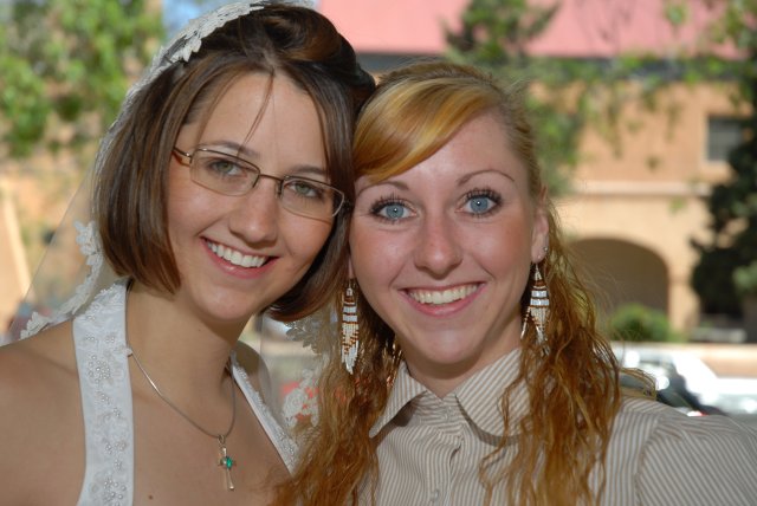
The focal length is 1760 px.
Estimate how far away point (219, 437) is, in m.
1.265
